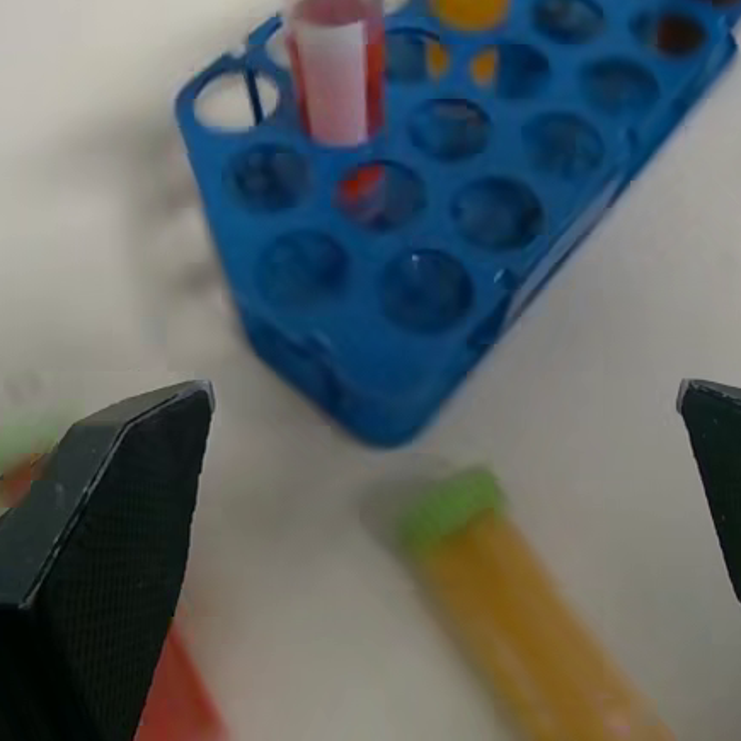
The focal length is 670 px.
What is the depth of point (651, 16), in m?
0.24
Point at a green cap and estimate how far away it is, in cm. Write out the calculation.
Pixel: (465, 496)
Edges: (401, 534), (495, 483)
Apparent span = √((495 - 401)² + (534 - 483)²) = 107 px
Physical span ≈ 3.1 cm
Distance from the camera = focal length · physical span / apparent span = 670 · 3.1 / 107 = 19.4 cm
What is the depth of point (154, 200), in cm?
25.2
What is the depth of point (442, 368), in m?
0.18
